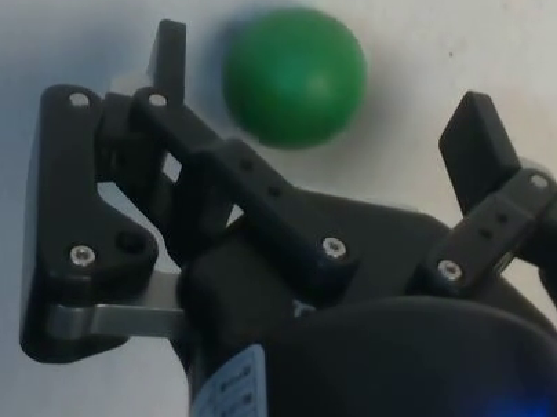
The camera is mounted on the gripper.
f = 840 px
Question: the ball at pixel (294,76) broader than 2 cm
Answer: Yes

